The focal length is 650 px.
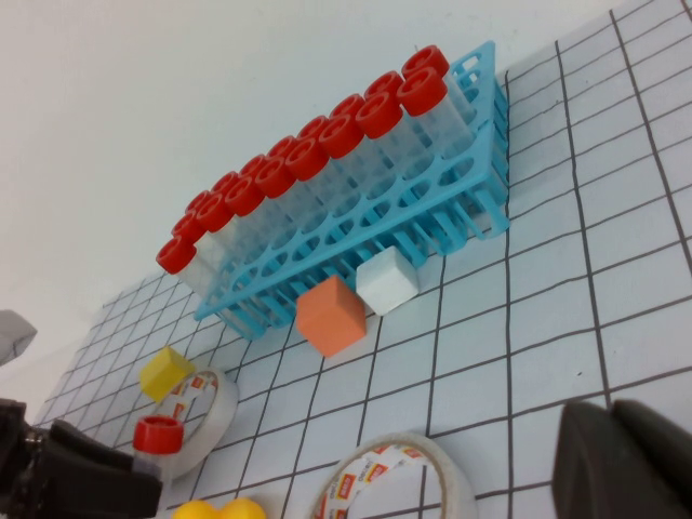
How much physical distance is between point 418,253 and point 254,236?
0.427ft

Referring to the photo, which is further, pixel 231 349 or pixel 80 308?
pixel 80 308

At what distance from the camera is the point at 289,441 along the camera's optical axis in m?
0.406

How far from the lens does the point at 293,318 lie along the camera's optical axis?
503 mm

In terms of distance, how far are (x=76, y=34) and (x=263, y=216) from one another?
11.34 inches

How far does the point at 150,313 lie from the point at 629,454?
0.662 meters

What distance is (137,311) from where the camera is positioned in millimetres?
734

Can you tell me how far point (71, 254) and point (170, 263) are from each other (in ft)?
1.219

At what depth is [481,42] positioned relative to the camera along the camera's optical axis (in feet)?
1.846

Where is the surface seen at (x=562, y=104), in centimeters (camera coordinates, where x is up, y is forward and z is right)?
(11.8, 47.2, 16.1)

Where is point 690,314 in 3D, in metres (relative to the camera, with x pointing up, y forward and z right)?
(-0.020, 0.290, 0.155)

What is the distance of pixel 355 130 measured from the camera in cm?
42.5

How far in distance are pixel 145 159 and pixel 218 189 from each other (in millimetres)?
221

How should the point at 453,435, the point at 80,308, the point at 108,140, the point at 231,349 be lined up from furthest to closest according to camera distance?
the point at 80,308, the point at 108,140, the point at 231,349, the point at 453,435

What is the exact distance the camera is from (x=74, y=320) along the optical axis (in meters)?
0.869

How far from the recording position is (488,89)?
1.493ft

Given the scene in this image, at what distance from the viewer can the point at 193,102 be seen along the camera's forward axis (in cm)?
63.9

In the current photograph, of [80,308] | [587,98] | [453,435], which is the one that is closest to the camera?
[453,435]

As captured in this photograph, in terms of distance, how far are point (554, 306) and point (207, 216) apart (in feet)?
0.841

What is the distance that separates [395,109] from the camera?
411 mm

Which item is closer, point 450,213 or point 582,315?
point 582,315

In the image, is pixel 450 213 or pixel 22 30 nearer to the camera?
pixel 450 213

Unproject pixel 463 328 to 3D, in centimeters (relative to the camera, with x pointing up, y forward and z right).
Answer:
(-3.4, 37.6, 7.2)
